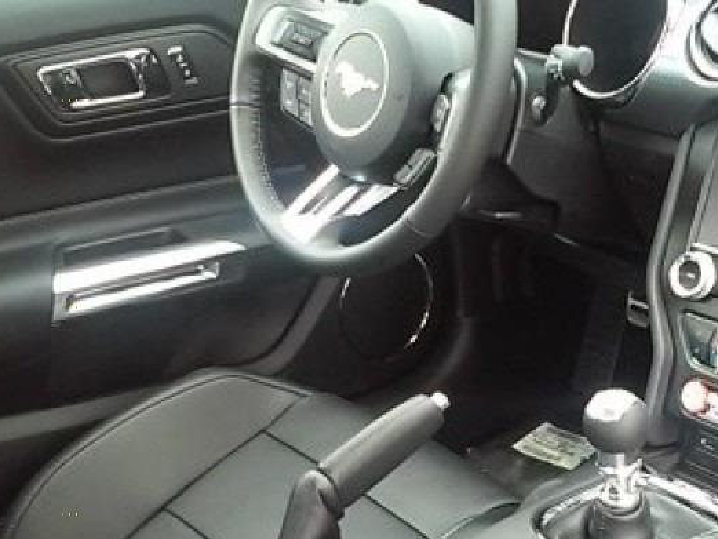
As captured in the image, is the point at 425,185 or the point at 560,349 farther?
the point at 560,349

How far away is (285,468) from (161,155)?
1.75 feet

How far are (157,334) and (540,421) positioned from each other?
0.62 m

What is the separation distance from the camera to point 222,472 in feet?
5.46

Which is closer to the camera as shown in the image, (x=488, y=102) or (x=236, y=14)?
(x=488, y=102)

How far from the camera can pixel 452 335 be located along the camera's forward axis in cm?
212

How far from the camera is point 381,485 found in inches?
61.1

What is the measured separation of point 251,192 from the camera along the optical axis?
160 centimetres

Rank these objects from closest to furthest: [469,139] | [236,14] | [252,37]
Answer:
[469,139]
[252,37]
[236,14]

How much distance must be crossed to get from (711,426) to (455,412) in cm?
78

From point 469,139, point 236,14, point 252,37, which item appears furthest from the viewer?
point 236,14

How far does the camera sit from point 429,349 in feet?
6.99

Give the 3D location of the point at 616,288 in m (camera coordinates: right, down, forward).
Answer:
(0.39, 0.03, 2.02)

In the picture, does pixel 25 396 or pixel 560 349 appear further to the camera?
pixel 560 349

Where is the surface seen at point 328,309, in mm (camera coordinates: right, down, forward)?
(-44, 59, 2010)

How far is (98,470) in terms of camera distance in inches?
66.7

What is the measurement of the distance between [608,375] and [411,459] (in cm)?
59

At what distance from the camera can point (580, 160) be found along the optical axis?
1.61 meters

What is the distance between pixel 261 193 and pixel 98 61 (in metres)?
0.42

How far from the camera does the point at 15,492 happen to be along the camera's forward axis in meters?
1.80

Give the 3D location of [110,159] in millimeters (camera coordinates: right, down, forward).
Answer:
(-338, -150, 1912)

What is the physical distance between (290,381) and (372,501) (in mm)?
411

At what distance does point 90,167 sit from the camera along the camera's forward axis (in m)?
1.90
